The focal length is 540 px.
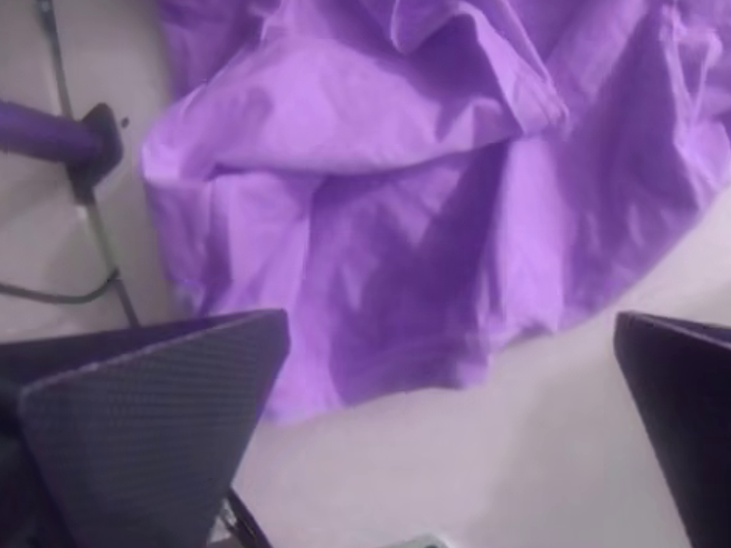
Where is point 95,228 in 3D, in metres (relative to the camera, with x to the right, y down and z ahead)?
(-0.178, -0.022, 0.317)

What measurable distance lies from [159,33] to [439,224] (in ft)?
0.734

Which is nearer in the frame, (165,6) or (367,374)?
(367,374)

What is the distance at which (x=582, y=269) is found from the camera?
21.3cm

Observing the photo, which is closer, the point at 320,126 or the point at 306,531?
the point at 320,126

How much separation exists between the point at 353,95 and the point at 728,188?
0.172 m

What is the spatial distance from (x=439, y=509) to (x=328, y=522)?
0.063 metres

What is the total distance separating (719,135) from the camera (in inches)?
7.39

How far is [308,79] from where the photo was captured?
7.87 inches

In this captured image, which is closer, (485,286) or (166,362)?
(166,362)

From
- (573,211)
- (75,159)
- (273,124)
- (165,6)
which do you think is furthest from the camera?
(75,159)

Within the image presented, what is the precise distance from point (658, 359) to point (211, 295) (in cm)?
15.3

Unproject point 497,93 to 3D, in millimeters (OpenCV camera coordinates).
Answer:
(50, -69, 192)

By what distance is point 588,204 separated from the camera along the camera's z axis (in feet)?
0.688

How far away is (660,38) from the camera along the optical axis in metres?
0.175

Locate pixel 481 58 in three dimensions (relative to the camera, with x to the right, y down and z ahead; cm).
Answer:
(4.4, -8.4, 19.3)

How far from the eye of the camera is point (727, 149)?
187mm

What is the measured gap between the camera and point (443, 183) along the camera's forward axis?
0.697 ft

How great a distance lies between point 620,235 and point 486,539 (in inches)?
6.48

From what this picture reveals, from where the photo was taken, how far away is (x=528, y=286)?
20.6 cm

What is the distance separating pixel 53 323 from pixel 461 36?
33.0 centimetres

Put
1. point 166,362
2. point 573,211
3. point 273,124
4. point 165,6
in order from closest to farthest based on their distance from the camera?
point 166,362 → point 273,124 → point 573,211 → point 165,6

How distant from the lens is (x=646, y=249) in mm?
200
